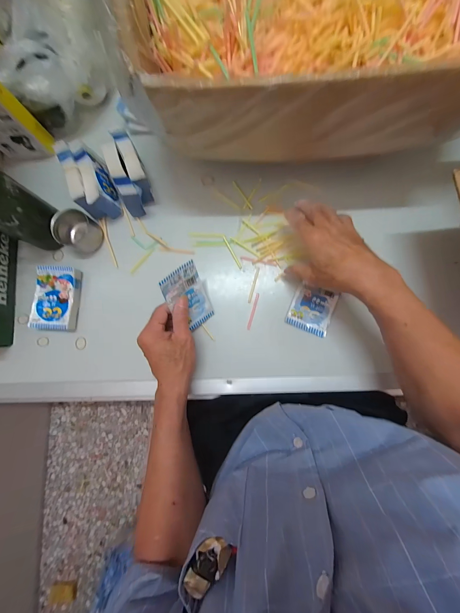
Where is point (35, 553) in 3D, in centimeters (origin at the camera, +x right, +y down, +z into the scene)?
(-77.0, 97.9, 104.0)

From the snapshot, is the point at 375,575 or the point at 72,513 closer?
the point at 375,575

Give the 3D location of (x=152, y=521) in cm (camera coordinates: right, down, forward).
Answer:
(-9.4, 26.0, 31.7)

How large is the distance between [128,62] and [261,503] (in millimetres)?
434

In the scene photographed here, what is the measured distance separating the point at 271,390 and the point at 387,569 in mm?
279

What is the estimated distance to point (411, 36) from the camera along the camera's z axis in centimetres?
27.0

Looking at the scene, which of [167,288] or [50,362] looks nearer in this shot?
[167,288]

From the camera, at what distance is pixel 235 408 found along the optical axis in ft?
1.436

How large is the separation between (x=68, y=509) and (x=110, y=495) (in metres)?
0.179

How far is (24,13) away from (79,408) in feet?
3.877

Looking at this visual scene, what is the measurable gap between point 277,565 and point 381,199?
53.0 centimetres

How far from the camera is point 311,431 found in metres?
0.320

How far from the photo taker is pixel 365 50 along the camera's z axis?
0.908 ft

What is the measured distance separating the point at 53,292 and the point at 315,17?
0.510 meters

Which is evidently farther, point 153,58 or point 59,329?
point 59,329

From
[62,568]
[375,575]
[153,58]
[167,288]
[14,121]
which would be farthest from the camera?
[62,568]

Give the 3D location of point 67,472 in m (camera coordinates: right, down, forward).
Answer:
(-0.672, 0.685, 1.083)

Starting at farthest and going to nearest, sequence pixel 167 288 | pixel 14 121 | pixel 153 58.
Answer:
pixel 14 121 > pixel 167 288 > pixel 153 58

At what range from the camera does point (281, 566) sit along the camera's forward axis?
0.593ft

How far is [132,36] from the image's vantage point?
246mm

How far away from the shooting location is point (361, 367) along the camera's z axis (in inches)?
16.91

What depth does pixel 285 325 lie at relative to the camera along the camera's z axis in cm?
44.1

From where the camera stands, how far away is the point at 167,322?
1.277 ft
